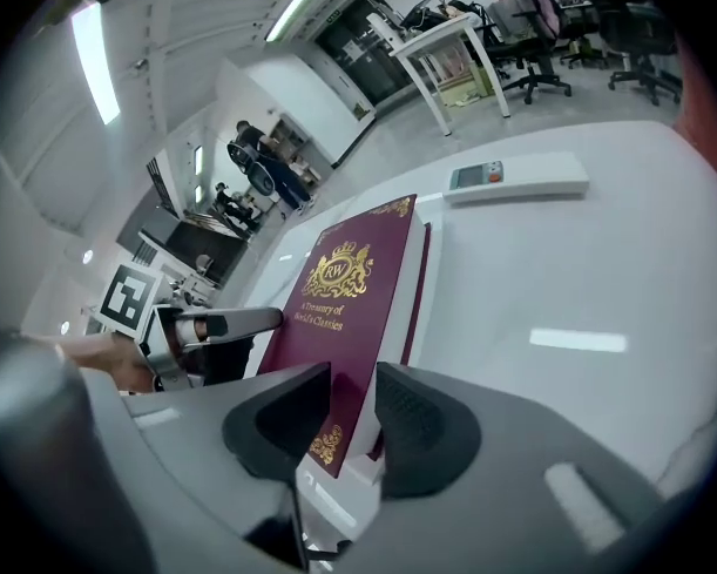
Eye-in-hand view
Compute the depth of the surface at [397, 171] in camera coordinates. A rough figure will do. -> 1.3 m
What's the distance to the surface at [408, 150] from the camera position? A rough figure will do. -> 1.4 m
What's the 3D distance the surface at [284, 129] to the surface at [353, 115]? A rough figure will do. -> 1.7 m
camera to the surface at [271, 128] longer than camera to the surface at [195, 218]? -> No
